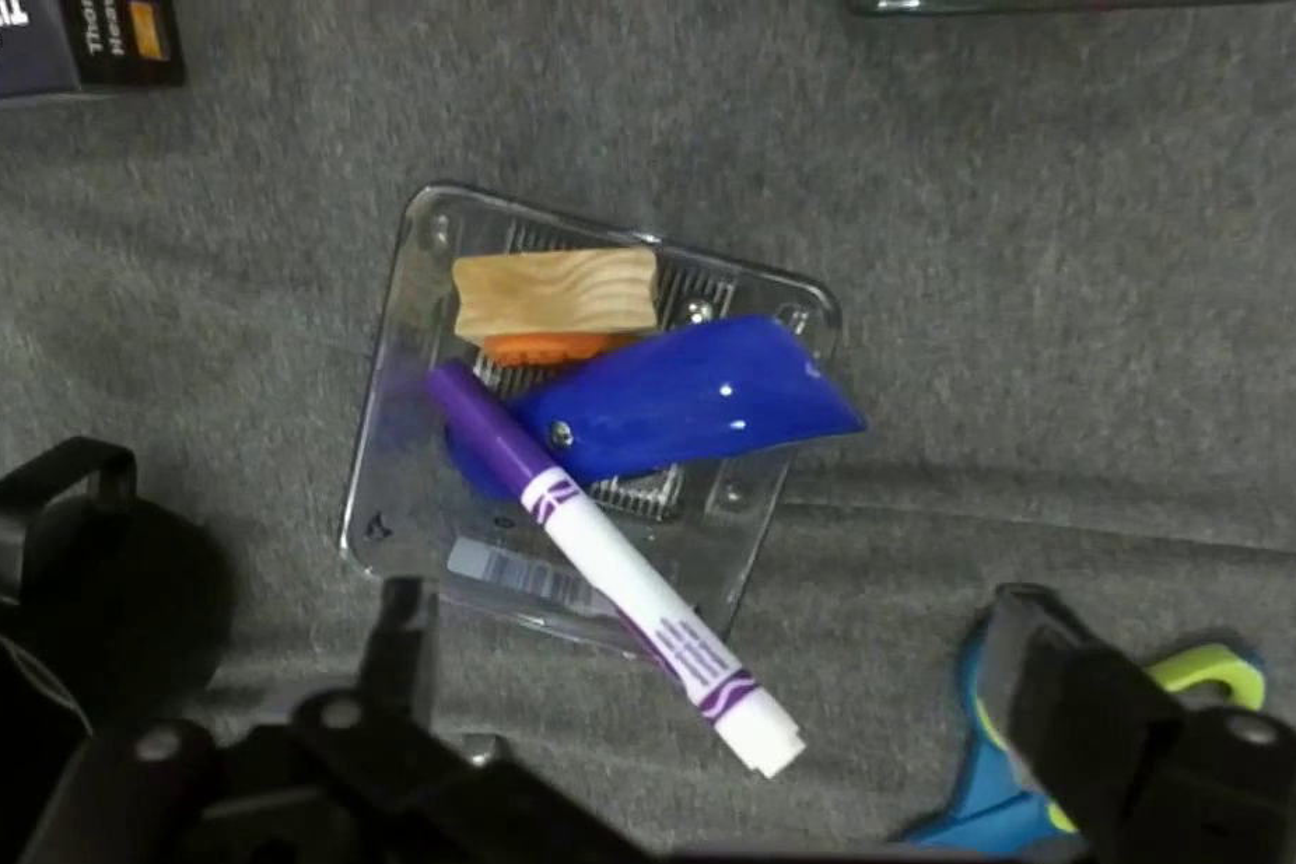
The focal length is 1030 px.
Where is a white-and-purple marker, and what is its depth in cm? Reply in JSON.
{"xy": [613, 560], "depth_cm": 26.0}
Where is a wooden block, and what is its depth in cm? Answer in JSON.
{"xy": [557, 293], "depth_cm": 25.6}
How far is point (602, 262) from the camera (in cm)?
25.2
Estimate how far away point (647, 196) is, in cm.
29.7
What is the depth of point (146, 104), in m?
0.31
